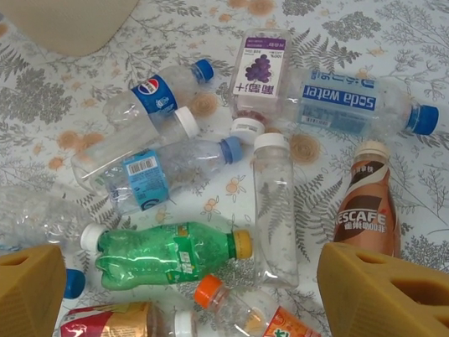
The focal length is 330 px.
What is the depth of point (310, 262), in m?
0.35
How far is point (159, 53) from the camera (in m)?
0.53
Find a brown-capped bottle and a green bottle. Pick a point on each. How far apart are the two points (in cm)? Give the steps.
Brown-capped bottle: pixel (368, 220), depth ≈ 30.1 cm
Green bottle: pixel (165, 254), depth ≈ 33.0 cm
Difference in the image plane ≈ 19.2 cm
Depth difference = 33.0 - 30.1 = 2.9 cm
Total distance = √(difference in the image plane² + depth difference²) = √(19.2² + 2.9²) = 19.4 cm
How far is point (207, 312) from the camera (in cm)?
34.9
